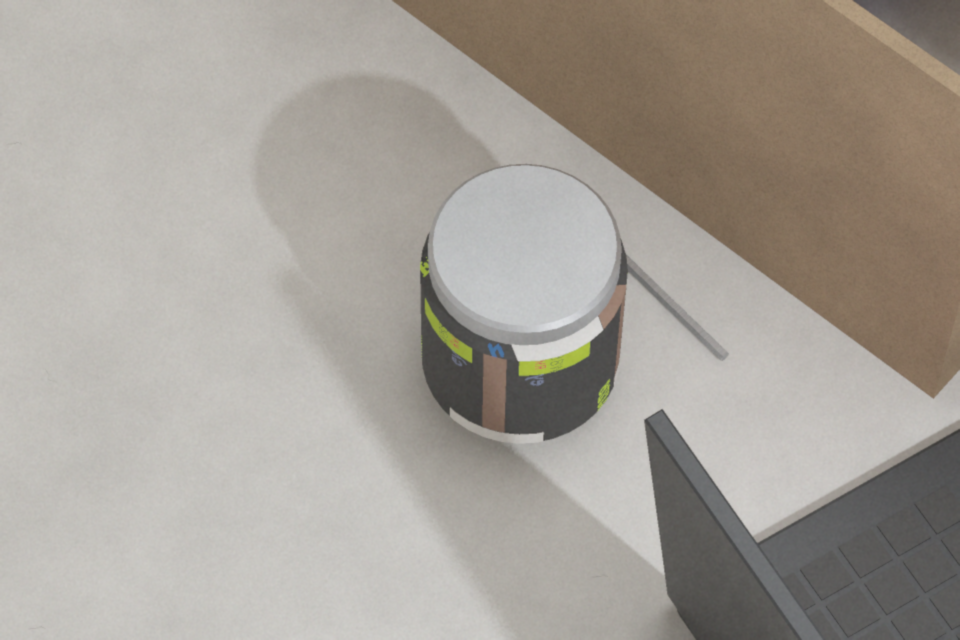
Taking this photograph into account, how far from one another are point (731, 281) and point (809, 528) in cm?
12.6

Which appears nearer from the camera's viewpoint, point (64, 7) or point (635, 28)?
point (635, 28)

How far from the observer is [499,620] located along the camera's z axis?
55.63 inches

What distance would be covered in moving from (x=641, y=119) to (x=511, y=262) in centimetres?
12.3

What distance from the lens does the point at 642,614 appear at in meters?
1.415

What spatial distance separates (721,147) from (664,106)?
0.031 m

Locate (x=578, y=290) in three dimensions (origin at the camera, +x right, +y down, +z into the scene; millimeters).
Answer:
(39, -12, 1370)

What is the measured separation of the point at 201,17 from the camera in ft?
5.084

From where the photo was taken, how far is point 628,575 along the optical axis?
1423 millimetres

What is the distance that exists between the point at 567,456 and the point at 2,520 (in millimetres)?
237

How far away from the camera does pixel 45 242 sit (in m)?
1.495

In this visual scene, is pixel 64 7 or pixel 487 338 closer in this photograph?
pixel 487 338

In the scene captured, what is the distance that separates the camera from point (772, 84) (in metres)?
1.366

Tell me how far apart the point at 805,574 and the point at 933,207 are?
0.167 metres

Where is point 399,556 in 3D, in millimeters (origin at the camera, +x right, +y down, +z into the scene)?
(-33, 98, 1426)

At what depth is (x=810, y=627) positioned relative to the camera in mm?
1202

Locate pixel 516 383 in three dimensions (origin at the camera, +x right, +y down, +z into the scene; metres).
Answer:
(0.015, 0.026, 1.396)

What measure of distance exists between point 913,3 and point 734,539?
39.0 cm

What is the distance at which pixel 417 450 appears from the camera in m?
1.449

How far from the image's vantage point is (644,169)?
4.915 feet
